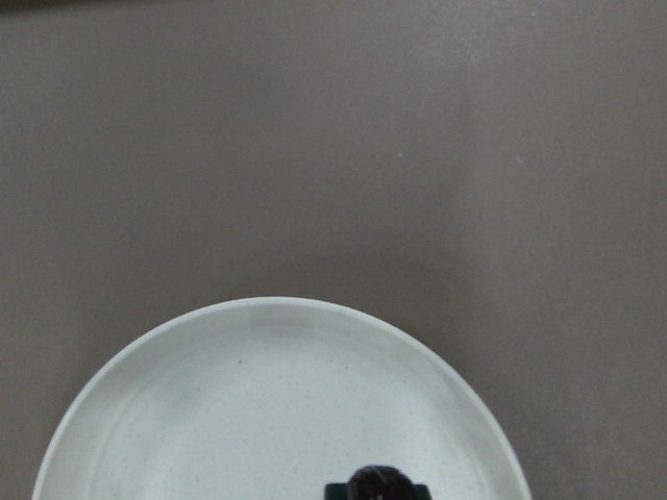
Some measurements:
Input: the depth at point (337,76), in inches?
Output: About 8.8in
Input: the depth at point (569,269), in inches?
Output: About 8.3in
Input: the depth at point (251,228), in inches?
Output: About 8.8in
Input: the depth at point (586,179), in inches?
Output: About 8.4in
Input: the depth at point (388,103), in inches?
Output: About 8.7in
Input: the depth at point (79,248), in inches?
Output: About 9.0in
